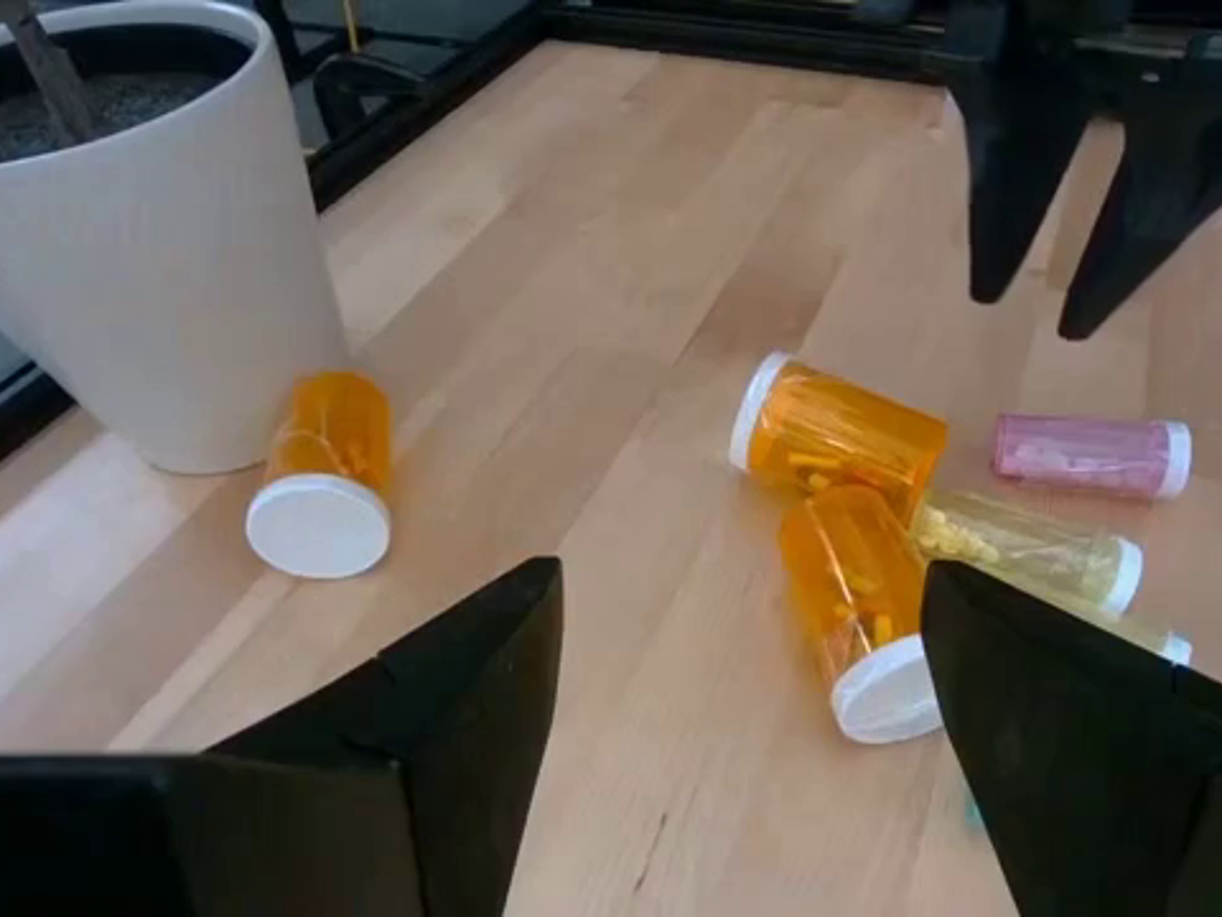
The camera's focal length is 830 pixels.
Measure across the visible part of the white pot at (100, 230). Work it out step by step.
Actual span: about 13.0 cm
Edge pixels: (21, 346), (277, 56)
Span in pixels = sqrt((277 - 21)^2 + (346 - 56)^2) = 387 px
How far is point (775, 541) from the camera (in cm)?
29.6
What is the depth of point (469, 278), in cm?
41.7
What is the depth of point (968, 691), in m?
0.090
